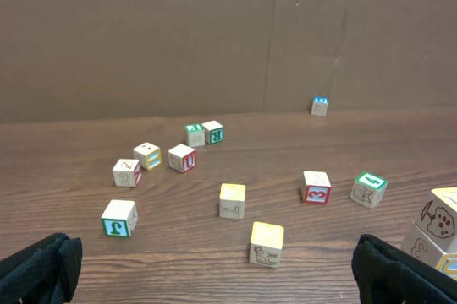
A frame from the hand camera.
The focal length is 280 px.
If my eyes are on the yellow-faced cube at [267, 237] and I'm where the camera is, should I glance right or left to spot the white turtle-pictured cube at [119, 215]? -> left
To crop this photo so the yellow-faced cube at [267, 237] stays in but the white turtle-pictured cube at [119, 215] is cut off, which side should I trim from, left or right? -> left
